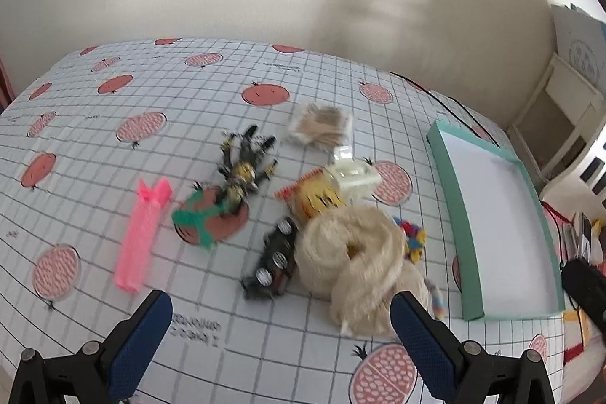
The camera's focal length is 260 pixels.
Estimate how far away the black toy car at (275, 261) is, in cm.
20.5
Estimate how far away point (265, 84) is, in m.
0.352
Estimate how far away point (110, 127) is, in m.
0.275
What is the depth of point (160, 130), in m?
0.279
